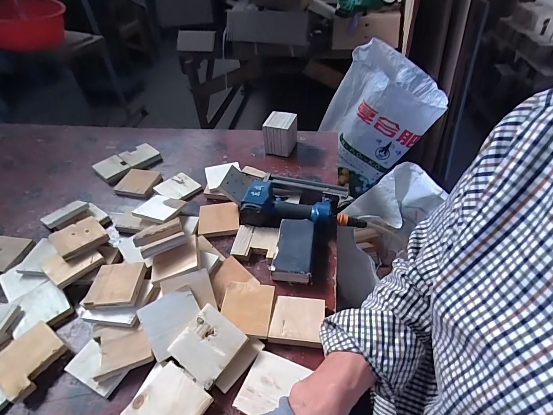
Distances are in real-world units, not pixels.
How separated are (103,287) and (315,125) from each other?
1.54 m

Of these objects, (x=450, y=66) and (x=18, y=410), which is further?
(x=450, y=66)

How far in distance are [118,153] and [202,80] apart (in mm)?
984

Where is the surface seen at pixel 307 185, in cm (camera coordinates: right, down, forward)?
(7.4, -5.4, 75.3)

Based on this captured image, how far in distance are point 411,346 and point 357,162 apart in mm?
1070

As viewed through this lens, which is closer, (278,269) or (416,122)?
(278,269)

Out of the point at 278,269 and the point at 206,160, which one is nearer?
the point at 278,269

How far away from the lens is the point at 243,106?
280.4cm

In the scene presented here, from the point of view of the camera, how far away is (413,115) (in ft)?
3.67

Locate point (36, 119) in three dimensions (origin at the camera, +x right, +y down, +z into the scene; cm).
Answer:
(-129.2, -47.3, 169.0)

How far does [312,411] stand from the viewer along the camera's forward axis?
316mm

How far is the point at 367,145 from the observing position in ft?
4.20

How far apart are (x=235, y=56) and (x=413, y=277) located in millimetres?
1527

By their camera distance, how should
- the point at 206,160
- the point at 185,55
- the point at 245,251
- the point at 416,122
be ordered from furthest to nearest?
the point at 185,55, the point at 416,122, the point at 206,160, the point at 245,251

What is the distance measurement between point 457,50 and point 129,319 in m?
1.42

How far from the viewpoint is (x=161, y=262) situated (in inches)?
23.18

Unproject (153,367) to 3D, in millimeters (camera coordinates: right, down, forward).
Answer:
(-190, 247, 483)

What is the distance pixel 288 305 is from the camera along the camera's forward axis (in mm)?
540

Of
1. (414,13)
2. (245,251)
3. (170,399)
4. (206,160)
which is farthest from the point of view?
(414,13)

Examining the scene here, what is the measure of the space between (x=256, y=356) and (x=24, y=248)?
554mm

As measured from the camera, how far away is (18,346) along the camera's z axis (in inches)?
19.59

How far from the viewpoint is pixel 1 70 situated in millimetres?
1410

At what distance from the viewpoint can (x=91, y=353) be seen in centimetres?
50.7
